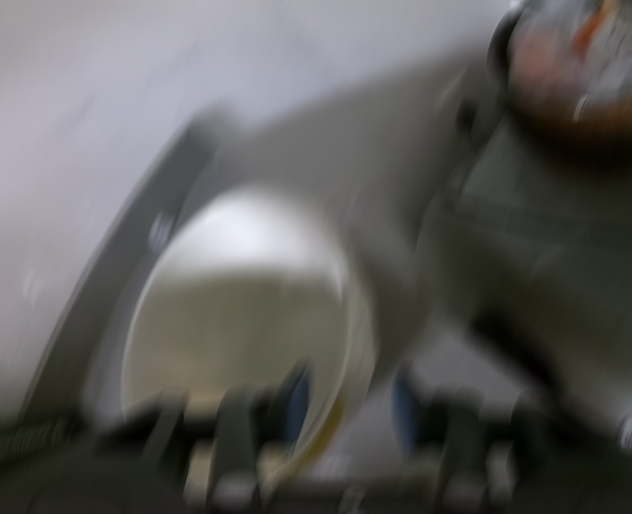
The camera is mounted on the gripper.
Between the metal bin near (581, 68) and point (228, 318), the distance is 16.6 inches.
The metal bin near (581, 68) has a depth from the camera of 12.2 inches.
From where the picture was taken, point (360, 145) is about 19.8 inches away.
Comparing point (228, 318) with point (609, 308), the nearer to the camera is point (228, 318).
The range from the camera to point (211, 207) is 8.2 inches.
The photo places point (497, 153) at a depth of 18.5 inches.
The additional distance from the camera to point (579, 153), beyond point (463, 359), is 7.6 inches.
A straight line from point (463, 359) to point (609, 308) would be 10.8 inches long.
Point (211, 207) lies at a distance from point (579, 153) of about 15.7 inches.
